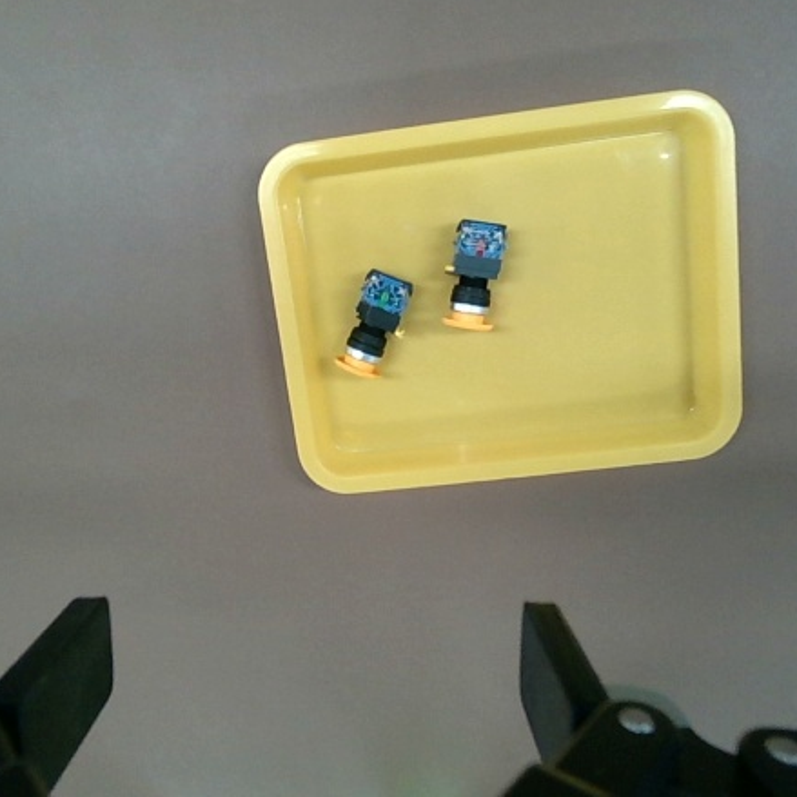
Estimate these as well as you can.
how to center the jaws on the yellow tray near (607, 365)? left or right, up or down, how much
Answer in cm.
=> Right 19.7cm and up 1.4cm
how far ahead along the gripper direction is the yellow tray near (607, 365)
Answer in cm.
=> Approx. 38.3cm
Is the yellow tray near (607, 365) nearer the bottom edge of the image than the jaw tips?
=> No
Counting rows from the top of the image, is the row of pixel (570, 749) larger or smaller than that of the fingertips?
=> Larger
